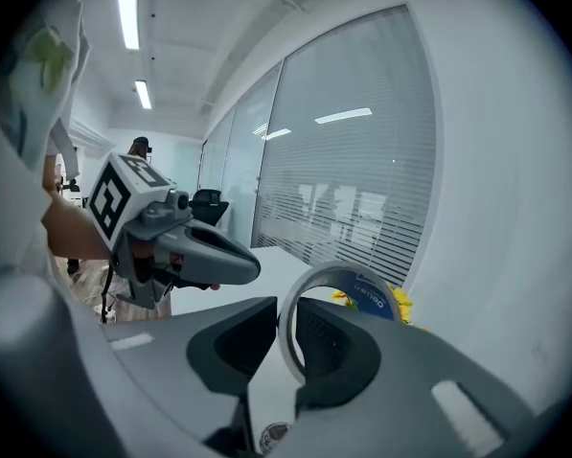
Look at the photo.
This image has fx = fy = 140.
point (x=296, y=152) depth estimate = 82 cm
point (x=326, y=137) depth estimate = 65 cm
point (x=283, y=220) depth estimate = 95 cm
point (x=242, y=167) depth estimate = 141 cm
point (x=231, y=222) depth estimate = 171 cm
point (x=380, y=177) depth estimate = 48 cm
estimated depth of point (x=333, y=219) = 66 cm
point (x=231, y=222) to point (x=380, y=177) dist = 161 cm
